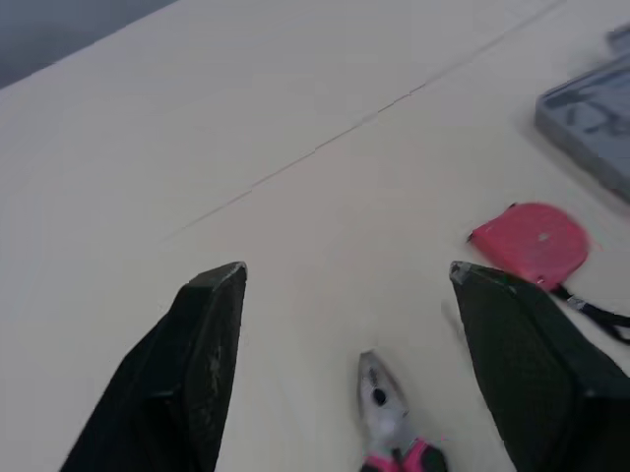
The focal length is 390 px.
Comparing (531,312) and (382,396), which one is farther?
(382,396)

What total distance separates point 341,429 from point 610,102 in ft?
0.970

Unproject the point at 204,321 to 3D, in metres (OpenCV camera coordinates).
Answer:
(-0.021, 0.015, 0.069)

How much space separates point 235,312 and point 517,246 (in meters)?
0.205

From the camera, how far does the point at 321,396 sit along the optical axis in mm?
222

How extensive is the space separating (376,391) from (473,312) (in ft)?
0.446

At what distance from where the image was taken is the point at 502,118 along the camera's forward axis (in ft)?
1.029

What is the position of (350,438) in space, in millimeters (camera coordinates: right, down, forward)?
(17, 109, 210)

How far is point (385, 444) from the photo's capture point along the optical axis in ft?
0.648

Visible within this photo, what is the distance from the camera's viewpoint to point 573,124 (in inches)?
10.89

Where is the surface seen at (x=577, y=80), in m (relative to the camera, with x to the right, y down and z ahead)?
(0.200, -0.123, 0.295)

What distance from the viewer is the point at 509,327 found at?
75 millimetres

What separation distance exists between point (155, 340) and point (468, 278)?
0.238 ft

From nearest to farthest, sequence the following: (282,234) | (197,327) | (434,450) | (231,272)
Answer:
(197,327), (231,272), (434,450), (282,234)

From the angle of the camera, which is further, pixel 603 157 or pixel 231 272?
pixel 603 157

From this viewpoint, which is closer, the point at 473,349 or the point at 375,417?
the point at 473,349

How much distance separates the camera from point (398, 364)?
0.224 m

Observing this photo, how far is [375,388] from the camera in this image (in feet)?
0.691

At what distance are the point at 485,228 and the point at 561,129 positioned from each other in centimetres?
10.6

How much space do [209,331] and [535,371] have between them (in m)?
0.058

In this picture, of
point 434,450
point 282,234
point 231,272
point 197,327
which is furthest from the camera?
point 282,234

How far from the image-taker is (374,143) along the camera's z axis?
322 millimetres

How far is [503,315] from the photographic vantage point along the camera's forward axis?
7.7 centimetres
